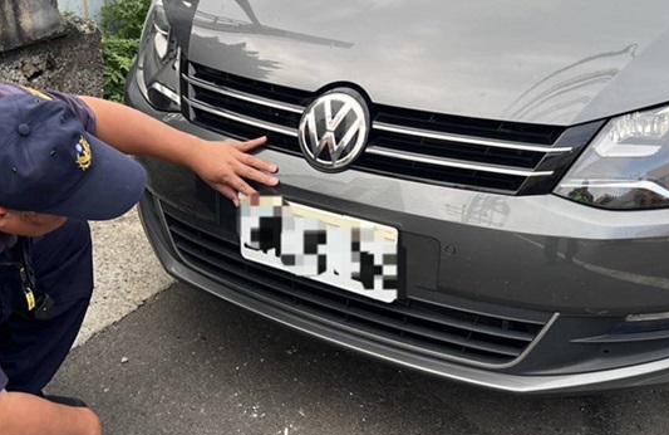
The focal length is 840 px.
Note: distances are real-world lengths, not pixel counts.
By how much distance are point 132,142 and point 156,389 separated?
704mm

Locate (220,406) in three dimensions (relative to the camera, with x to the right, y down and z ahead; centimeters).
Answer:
(-30, 49, 220)

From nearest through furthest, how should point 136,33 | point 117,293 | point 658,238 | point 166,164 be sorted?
point 658,238 → point 166,164 → point 117,293 → point 136,33

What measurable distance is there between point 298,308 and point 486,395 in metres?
0.63

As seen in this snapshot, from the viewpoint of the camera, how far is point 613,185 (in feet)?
5.44

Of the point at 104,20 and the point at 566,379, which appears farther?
the point at 104,20

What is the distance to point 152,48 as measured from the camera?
2164 millimetres

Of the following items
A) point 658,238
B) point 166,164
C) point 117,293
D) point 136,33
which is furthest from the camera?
point 136,33

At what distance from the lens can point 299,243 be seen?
6.04ft

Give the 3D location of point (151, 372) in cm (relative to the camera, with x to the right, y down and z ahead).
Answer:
(-51, 43, 231)

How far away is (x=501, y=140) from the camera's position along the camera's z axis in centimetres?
168

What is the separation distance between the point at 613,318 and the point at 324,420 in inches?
30.5

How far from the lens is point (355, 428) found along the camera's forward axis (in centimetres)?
215

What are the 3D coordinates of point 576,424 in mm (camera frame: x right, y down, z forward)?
(600, 514, 2219)

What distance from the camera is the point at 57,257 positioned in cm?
190

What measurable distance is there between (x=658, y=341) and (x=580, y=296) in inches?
9.5

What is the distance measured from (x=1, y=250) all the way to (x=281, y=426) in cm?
91

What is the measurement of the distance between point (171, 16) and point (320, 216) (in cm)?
71

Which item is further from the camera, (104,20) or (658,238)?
(104,20)

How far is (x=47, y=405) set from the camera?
155cm

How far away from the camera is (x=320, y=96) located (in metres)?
1.78

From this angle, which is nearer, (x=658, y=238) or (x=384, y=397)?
(x=658, y=238)

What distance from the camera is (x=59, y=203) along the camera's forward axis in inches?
53.1
